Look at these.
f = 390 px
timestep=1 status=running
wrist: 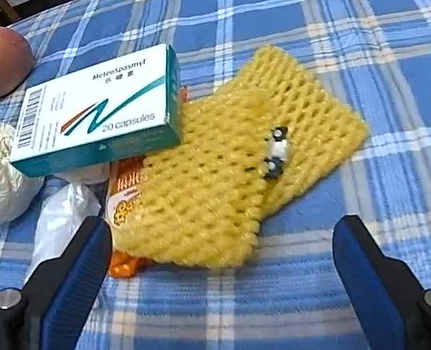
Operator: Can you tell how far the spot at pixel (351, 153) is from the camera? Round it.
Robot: That's 19 cm.
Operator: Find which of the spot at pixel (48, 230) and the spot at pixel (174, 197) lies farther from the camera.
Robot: The spot at pixel (48, 230) is the farther one.
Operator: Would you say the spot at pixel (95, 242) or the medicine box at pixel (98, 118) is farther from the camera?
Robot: The medicine box at pixel (98, 118) is further.
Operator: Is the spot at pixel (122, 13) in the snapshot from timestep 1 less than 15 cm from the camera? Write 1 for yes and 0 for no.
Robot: 0
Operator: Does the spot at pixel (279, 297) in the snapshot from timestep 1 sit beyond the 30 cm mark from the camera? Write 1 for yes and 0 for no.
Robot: 0
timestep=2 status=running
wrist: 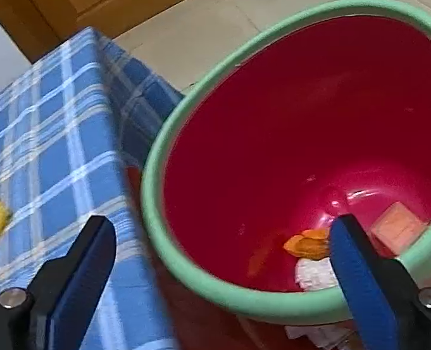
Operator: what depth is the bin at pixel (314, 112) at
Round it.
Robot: The bin at pixel (314, 112) sits about 38 cm away.
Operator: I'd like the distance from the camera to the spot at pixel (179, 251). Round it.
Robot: 24 cm.
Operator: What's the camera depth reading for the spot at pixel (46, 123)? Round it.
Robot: About 35 cm from the camera.
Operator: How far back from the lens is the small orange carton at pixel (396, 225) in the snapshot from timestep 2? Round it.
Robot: Looks like 37 cm.
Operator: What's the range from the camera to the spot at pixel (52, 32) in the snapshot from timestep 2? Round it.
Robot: 166 cm.
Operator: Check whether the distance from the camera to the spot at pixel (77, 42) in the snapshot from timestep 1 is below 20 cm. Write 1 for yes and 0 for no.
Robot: 0
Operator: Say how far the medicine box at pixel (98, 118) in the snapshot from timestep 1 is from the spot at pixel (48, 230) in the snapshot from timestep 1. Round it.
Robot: I get 7 cm.
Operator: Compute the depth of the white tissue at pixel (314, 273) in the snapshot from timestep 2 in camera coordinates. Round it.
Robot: The depth is 40 cm.
